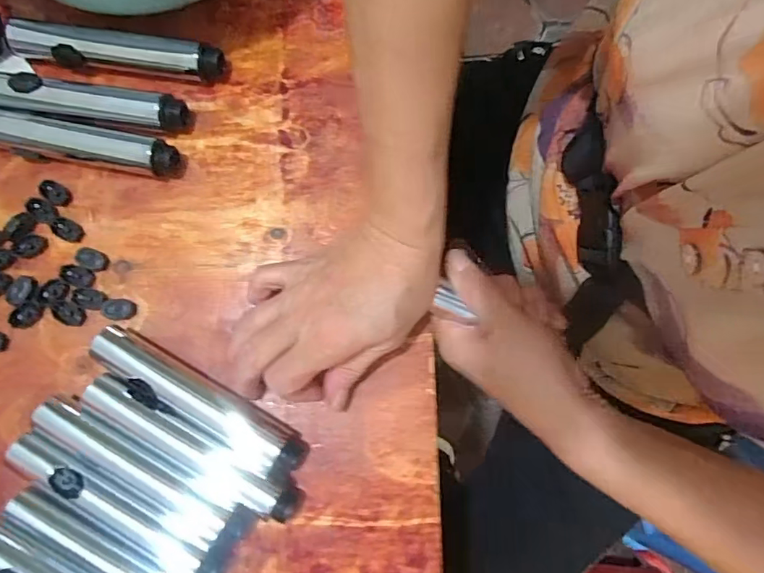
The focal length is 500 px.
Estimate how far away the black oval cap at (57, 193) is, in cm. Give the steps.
Edges: (40, 182), (70, 203)
Real span ≈ 2.6 cm
Span in pixels = √((70 − 40)² + (203 − 182)²) = 37 px
Distance = focal length × real span / span in pixels = 500 × 2.6 / 37 = 35.1 cm
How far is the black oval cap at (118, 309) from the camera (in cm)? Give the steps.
Edges: (100, 309), (137, 309)
Real span ≈ 2.5 cm
Span in pixels = 137 − 100 = 37 px
Distance = focal length × real span / span in pixels = 500 × 2.5 / 37 = 33.8 cm
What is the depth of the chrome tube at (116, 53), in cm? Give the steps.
Edges: (5, 38), (226, 65)
Real span ≈ 16.2 cm
Span in pixels = √((226 − 5)² + (65 − 38)²) = 223 px
Distance = focal length × real span / span in pixels = 500 × 16.2 / 223 = 36.3 cm
